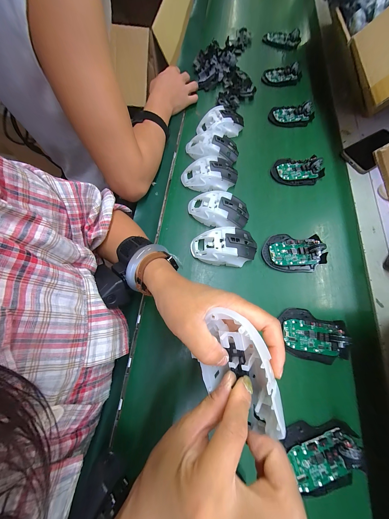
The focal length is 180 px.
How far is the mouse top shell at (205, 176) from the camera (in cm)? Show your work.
Edge pixels: (180, 176), (237, 173)
Real span ≈ 11.5 cm
Span in pixels = √((237 - 180)² + (176 - 173)²) = 57 px
Distance = focal length · real span / span in pixels = 180 · 11.5 / 57 = 36.3 cm
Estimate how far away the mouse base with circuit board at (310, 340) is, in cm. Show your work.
Edge pixels: (281, 327), (351, 344)
Real span ≈ 11.3 cm
Span in pixels = √((351 - 281)² + (344 - 327)²) = 72 px
Distance = focal length · real span / span in pixels = 180 · 11.3 / 72 = 28.3 cm
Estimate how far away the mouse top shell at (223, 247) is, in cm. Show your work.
Edge pixels: (190, 243), (256, 250)
Real span ≈ 11.7 cm
Span in pixels = √((256 - 190)² + (250 - 243)²) = 66 px
Distance = focal length · real span / span in pixels = 180 · 11.7 / 66 = 31.9 cm
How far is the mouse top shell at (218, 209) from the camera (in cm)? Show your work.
Edge pixels: (187, 209), (247, 210)
Real span ≈ 11.4 cm
Span in pixels = √((247 - 187)² + (210 - 209)²) = 60 px
Distance = focal length · real span / span in pixels = 180 · 11.4 / 60 = 34.2 cm
